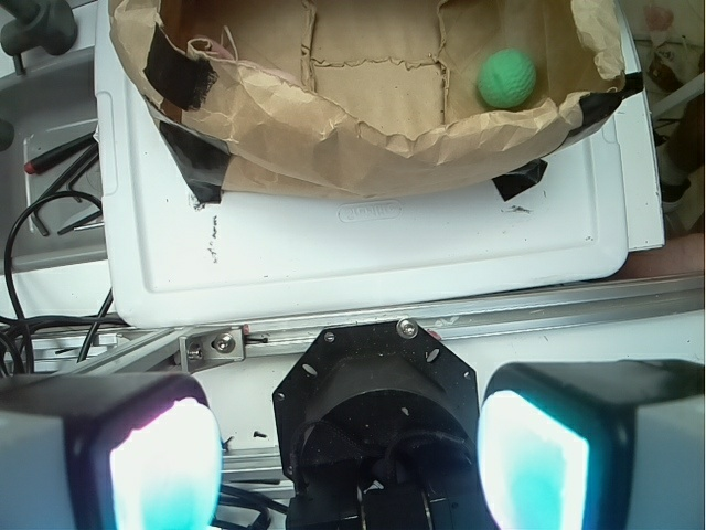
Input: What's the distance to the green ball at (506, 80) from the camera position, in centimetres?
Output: around 25.9 centimetres
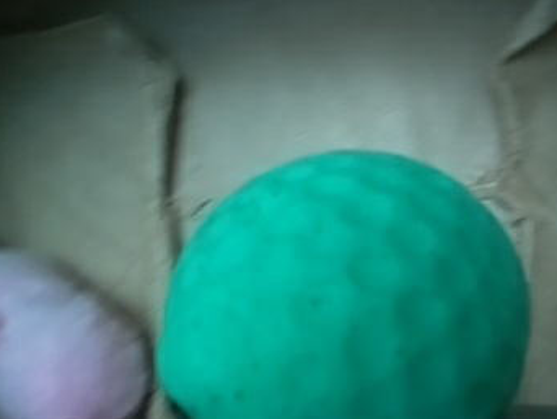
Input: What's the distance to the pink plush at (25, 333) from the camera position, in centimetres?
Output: around 13.8 centimetres
